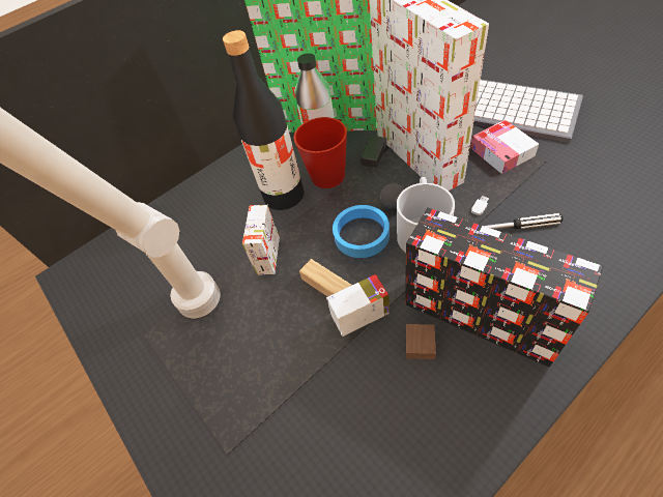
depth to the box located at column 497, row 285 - 0.499 m.
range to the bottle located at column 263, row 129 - 0.656 m.
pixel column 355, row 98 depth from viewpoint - 0.837 m.
